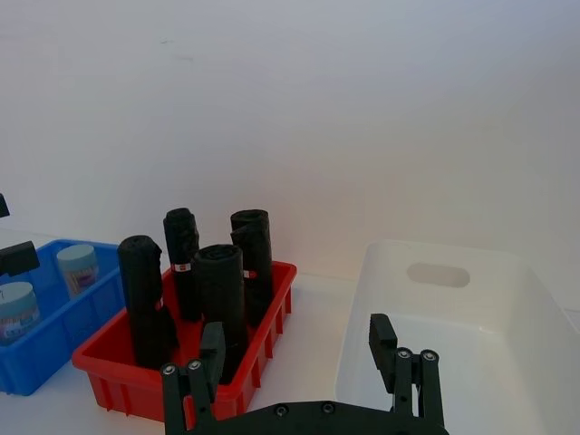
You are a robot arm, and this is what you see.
Prompt: From where the camera sits, does point 102,169 lie nearer than the tubs at 16,307?
Response: No.

Prompt: Tell me how far into the scene point 323,387 sits, measured from the camera. No need to be exact.
Response: 402 mm.

Prompt: closest to cam between point 308,254 and point 65,325?
Response: Point 65,325.

Prompt: When you look at this picture and think about how far things are from the camera, which would you say is nearer, point 220,139 or point 532,125?
Response: Point 532,125.

Prompt: Range to point 213,200? No need to be exact.
Response: 628 mm.

Prompt: Find the real distance, not the image one, between point 308,254 and the tubs at 16,307. No need to be exact.
Response: 412 mm.

